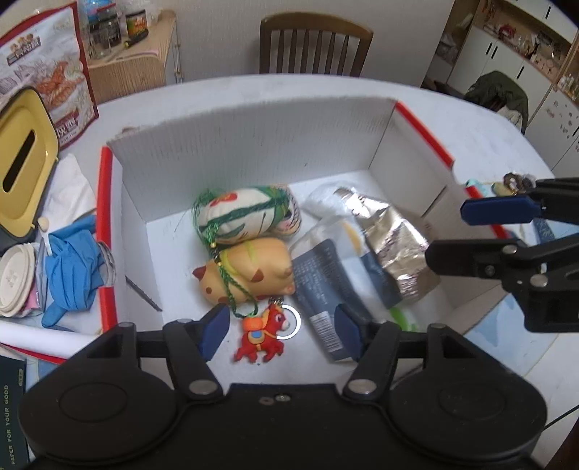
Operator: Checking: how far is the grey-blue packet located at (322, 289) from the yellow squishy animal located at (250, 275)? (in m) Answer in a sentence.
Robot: distance from the grey-blue packet located at (322, 289) to the yellow squishy animal located at (250, 275) is roughly 0.058 m
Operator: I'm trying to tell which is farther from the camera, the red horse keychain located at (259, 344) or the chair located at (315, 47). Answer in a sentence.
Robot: In this photo, of the red horse keychain located at (259, 344) and the chair located at (315, 47), the more distant one is the chair.
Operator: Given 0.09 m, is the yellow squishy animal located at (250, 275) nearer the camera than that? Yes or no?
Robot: No.
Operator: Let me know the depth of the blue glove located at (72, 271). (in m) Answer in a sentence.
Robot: The scene depth at the blue glove located at (72, 271) is 0.189 m.
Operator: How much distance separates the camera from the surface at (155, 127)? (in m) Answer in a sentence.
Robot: From the viewpoint of this photo, the surface at (155, 127) is 0.174 m away.
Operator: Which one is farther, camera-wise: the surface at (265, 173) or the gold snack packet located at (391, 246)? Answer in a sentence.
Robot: Of the surface at (265, 173) and the gold snack packet located at (391, 246), the one with the larger depth is the surface at (265, 173).
